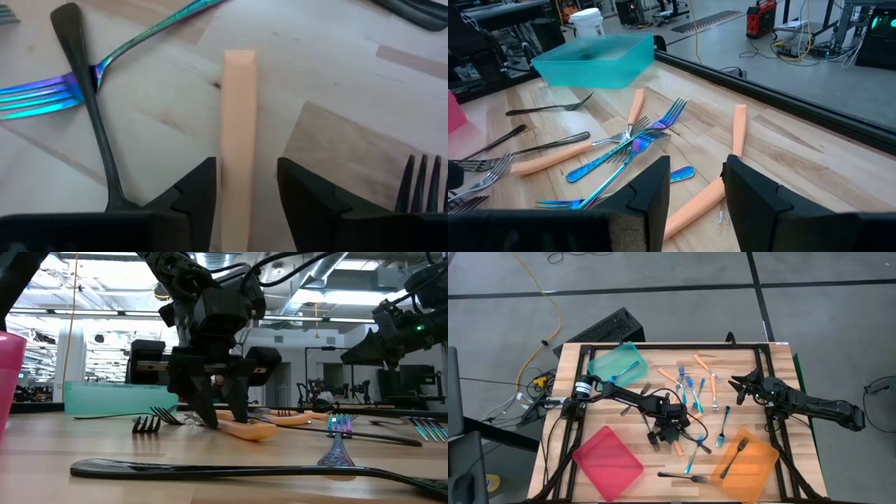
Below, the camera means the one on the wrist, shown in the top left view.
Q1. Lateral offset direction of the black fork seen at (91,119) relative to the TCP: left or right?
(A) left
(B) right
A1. A

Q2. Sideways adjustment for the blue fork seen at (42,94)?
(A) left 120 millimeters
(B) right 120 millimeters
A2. A

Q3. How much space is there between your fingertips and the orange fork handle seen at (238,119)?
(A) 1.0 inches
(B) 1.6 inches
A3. A

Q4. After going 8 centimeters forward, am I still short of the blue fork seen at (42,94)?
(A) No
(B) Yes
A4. A

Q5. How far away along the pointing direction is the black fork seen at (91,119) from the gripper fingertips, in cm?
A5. 2.4 centimeters.

